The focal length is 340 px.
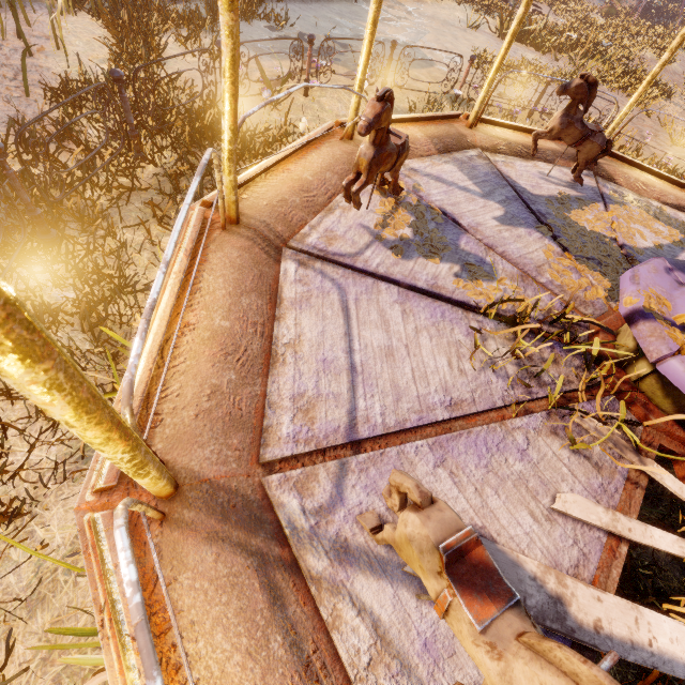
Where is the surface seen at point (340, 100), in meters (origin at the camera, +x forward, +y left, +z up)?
(7.47, 0.04, 5.29)

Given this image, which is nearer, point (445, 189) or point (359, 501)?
point (359, 501)

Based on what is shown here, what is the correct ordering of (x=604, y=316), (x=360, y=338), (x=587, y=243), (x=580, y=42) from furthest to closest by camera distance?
(x=580, y=42) > (x=587, y=243) > (x=604, y=316) > (x=360, y=338)

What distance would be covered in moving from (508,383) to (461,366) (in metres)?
0.33

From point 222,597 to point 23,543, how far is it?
2.51m

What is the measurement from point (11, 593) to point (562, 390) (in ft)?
14.1

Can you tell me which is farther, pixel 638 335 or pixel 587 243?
pixel 587 243

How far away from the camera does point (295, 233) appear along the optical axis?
2.88 meters

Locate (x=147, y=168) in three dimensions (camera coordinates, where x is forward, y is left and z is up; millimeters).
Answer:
(5246, 2992, 2664)

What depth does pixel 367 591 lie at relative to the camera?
1.55 meters

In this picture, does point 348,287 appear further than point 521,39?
No

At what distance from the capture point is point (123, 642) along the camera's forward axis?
3.95 ft

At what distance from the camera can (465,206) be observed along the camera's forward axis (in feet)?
11.9

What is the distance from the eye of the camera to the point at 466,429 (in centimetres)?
211

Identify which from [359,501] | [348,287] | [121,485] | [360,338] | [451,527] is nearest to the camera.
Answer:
[451,527]

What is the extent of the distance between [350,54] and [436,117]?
276 inches

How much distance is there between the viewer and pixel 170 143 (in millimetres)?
5312

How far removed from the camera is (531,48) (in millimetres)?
13305

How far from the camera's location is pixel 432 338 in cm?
250

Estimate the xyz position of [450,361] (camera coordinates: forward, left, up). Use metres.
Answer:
(2.43, -0.76, -0.13)

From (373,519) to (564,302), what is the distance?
105 inches

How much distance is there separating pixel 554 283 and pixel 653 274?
703 mm

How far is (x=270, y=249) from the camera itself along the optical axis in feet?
8.73
